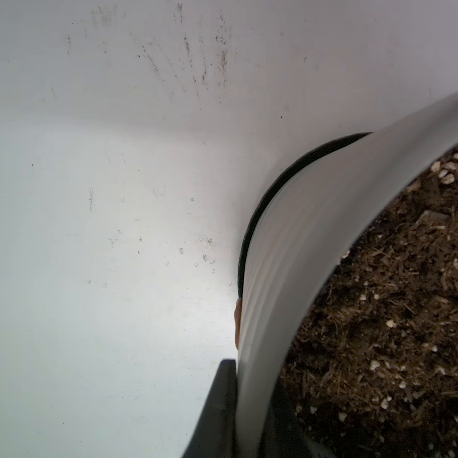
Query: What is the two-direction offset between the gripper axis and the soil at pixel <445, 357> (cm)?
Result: right by 9.7; down by 2.3
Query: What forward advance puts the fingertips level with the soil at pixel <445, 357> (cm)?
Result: 2.3
